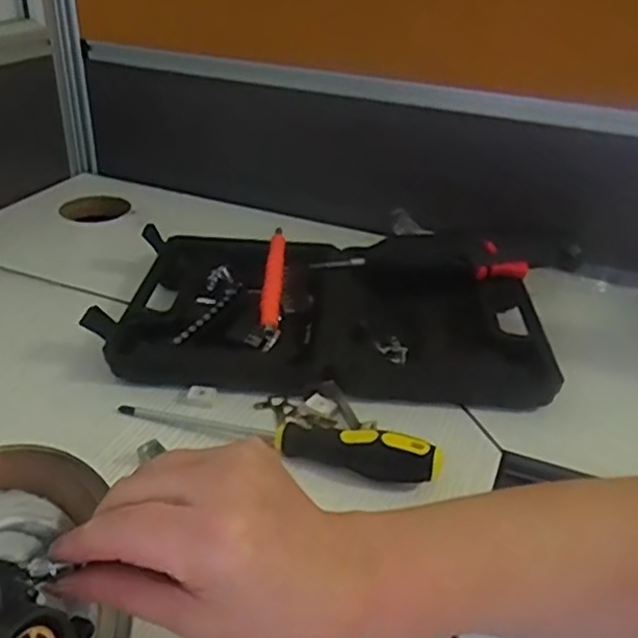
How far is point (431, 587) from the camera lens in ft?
0.928

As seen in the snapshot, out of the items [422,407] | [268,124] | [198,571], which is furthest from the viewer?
[268,124]

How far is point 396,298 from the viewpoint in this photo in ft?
1.990

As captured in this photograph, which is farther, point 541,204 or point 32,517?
point 541,204

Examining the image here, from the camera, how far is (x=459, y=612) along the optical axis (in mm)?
289

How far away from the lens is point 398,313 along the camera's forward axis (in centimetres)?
59.0

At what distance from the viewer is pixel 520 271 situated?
23.82 inches

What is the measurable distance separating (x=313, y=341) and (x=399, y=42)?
0.398m

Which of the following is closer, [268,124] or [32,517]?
[32,517]

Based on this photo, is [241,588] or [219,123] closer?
[241,588]

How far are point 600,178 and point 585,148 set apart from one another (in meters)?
0.037

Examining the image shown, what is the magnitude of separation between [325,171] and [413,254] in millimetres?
177

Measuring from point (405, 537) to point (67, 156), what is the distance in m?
0.745

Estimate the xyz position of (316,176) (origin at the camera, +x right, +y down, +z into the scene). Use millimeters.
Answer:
(-2, -159, 753)

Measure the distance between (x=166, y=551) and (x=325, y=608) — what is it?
0.063m

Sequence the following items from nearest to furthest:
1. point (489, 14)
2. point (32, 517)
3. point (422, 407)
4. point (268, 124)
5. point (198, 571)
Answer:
point (198, 571) → point (32, 517) → point (422, 407) → point (489, 14) → point (268, 124)

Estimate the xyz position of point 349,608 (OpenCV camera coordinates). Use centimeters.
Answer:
(1.1, 10.9, 25.5)

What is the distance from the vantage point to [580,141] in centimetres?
62.7

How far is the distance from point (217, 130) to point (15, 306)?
12.41 inches

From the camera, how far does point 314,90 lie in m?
0.694

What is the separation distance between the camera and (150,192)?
833mm

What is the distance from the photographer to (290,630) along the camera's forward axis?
9.42 inches

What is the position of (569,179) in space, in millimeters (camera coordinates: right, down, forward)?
(248, -138, 665)
